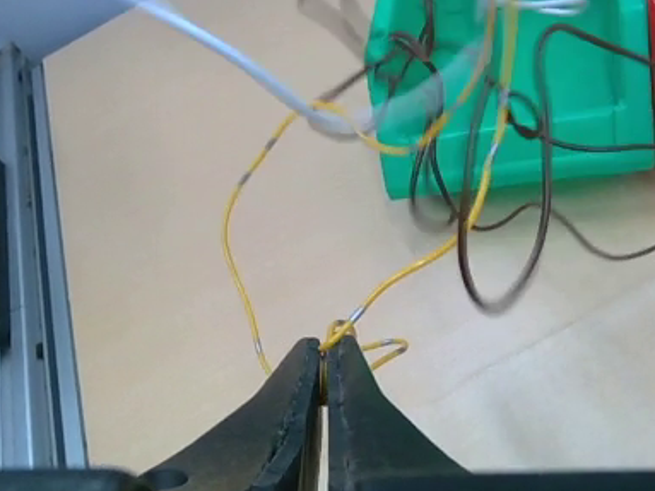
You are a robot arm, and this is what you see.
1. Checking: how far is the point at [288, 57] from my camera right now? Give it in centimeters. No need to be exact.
49 centimeters.
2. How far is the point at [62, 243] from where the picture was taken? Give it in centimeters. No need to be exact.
45 centimeters.
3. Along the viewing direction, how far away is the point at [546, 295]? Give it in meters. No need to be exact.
0.29 meters.
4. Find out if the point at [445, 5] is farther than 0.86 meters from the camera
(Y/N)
N.
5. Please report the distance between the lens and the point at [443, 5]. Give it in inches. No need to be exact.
16 inches.
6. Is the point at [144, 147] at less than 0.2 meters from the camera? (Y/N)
N.
